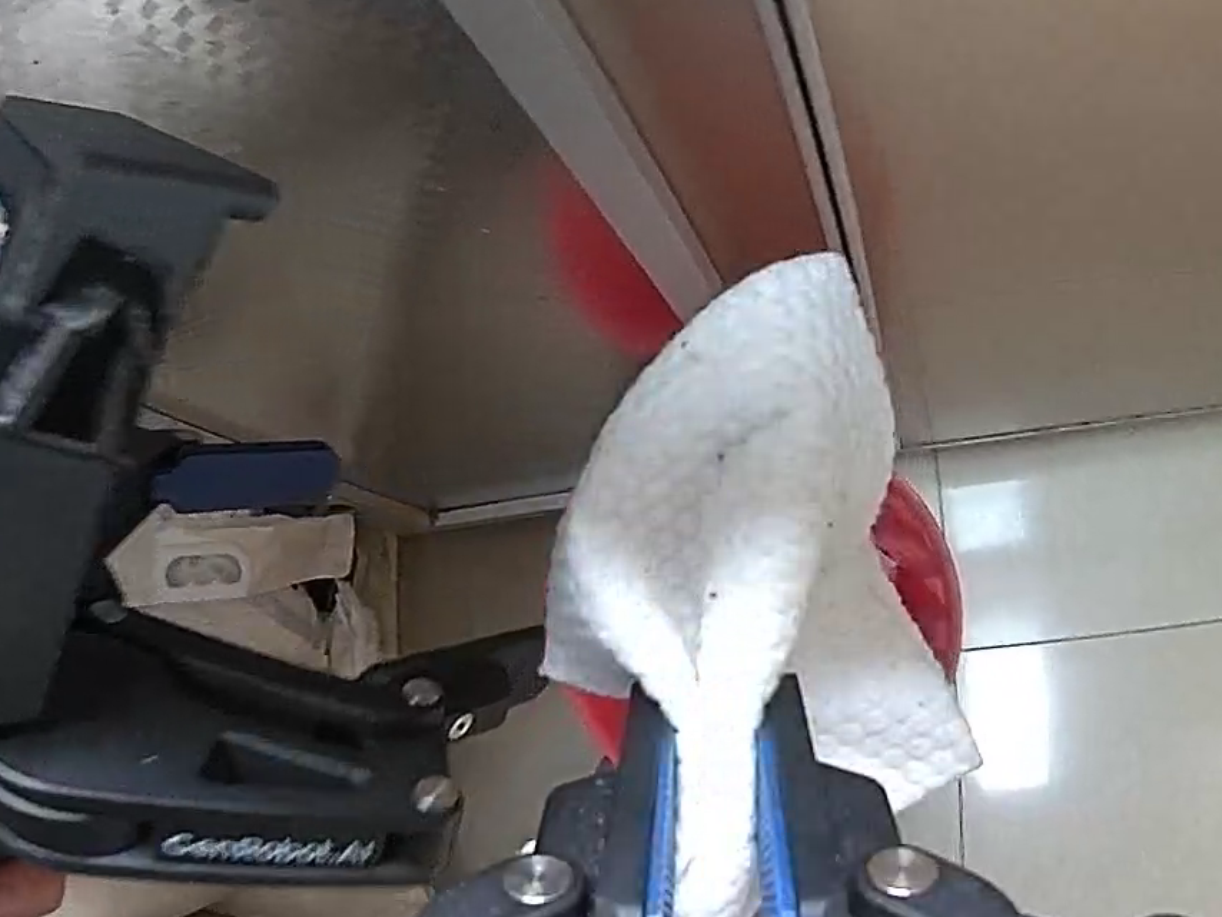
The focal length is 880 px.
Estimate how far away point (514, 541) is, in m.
0.731
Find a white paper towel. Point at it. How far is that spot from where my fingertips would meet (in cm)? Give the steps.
Where the fingertips would meet: at (718, 715), depth ≈ 12.9 cm
White paper towel: at (716, 567), depth ≈ 11.5 cm
Forward = object depth - fingertip depth = 11.5 - 12.9 = -1.4 cm
Right of the fingertips ≈ 0.0 cm
Down from the fingertips ≈ -2.4 cm
Total distance = √(forward² + right² + down²) = √((-1.4)² + 0.0² + (-2.4)²) = 2.8 cm
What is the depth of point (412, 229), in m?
0.283
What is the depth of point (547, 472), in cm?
62.3
